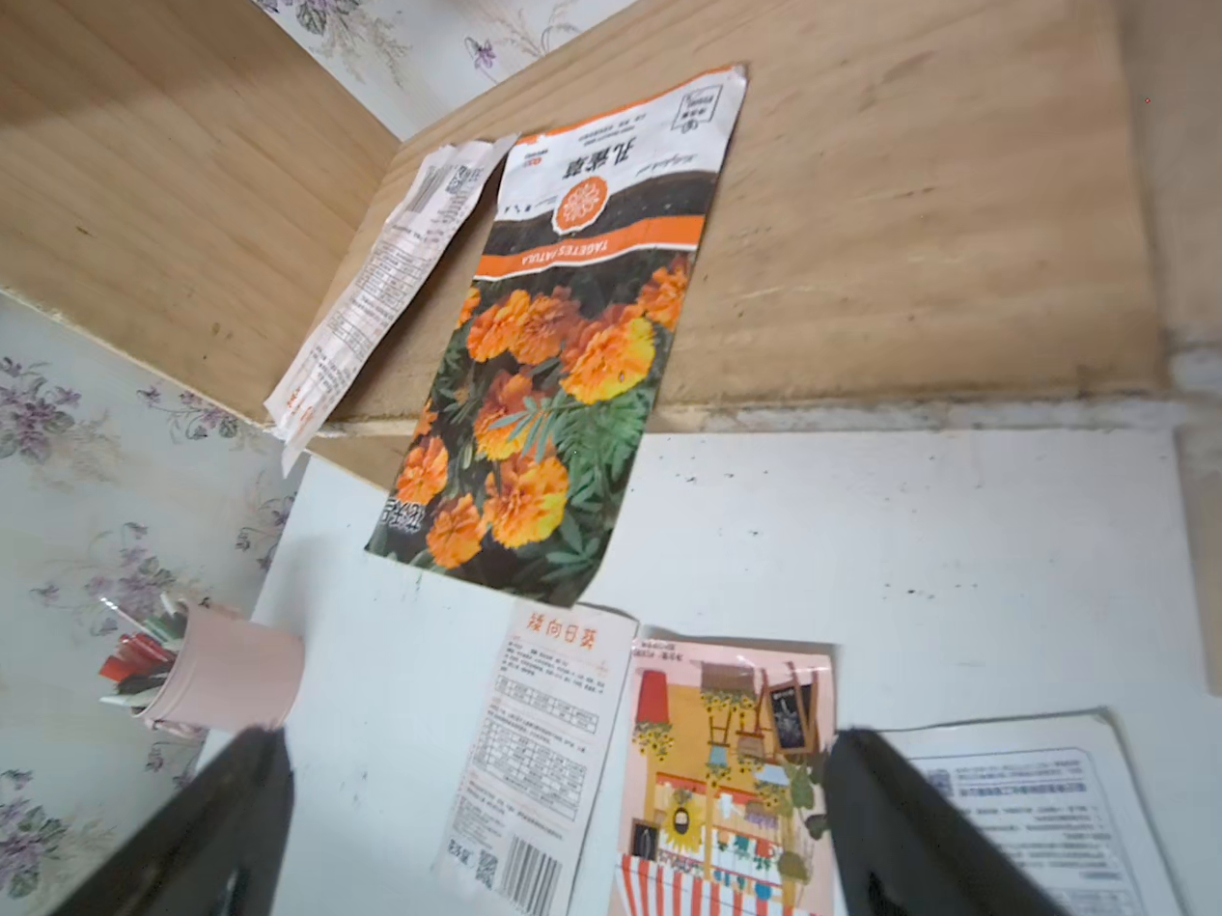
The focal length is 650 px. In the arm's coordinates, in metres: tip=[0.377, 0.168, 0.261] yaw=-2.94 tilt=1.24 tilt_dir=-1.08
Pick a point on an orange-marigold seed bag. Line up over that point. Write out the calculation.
Orange-marigold seed bag: pixel (555, 361)
Going straight down, the gripper lands at: (687, 802)
Gap right in the picture ~ -0.030 m
Gap up in the picture ~ 0.115 m
Picture right, in the arm's axes = (cos(yaw), sin(yaw)) = (cos(-2.94), sin(-2.94)) = (-0.980, -0.200)
Picture up, in the arm's axes = (-sin(yaw), cos(yaw)) = (0.200, -0.980)
Move = gap right * picture right + gap up * picture up = -0.030 * (-0.980, -0.200) + 0.115 * (0.200, -0.980) = (0.052, -0.107) m
Goal = tip + move = (0.377, 0.168) + (0.052, -0.107) = (0.429, 0.061) m
Distance to move = sqrt(0.052**2 + (-0.107)**2) = 0.119 m
Lined up before moving (within 0.02 m)? 0.119 >= 0.02, so no
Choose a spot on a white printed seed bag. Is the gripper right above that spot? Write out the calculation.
White printed seed bag: pixel (384, 281)
Going straight down, the gripper lands at: (687, 802)
Gap right in the picture ~ -0.137 m
Gap up in the picture ~ 0.222 m
Picture right, in the arm's axes = (cos(yaw), sin(yaw)) = (cos(-2.94), sin(-2.94)) = (-0.980, -0.200)
Picture up, in the arm's axes = (-sin(yaw), cos(yaw)) = (0.200, -0.980)
Move = gap right * picture right + gap up * picture up = -0.137 * (-0.980, -0.200) + 0.222 * (0.200, -0.980) = (0.179, -0.190) m
Goal = tip + move = (0.377, 0.168) + (0.179, -0.190) = (0.556, -0.022) m
Distance to move = sqrt(0.179**2 + (-0.190)**2) = 0.261 m
Lined up (within 0.02 m)? 0.261 >= 0.02, so no
